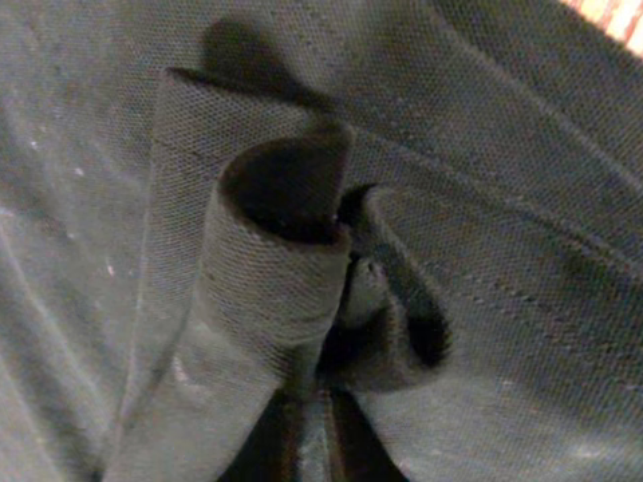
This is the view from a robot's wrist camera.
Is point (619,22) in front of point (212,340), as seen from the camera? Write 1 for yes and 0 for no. 1
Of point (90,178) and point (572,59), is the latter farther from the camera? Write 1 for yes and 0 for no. 0
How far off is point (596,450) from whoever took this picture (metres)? 0.092 m
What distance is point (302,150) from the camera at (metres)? 0.084 m
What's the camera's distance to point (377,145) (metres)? 0.088 m
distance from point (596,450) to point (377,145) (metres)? 0.080 m
